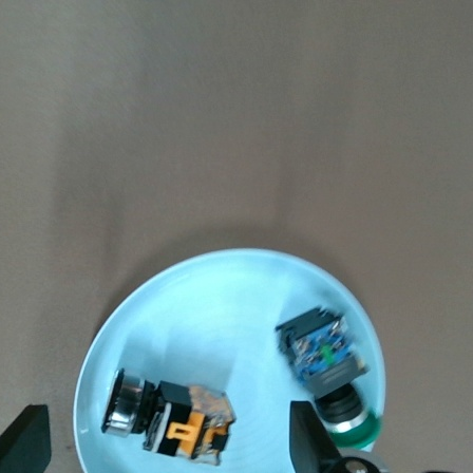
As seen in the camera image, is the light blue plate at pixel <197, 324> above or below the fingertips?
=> above
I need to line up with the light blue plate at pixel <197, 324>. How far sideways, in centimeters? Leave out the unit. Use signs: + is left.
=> -1.0
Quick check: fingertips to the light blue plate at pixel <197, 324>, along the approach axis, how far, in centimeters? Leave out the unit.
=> 7.8
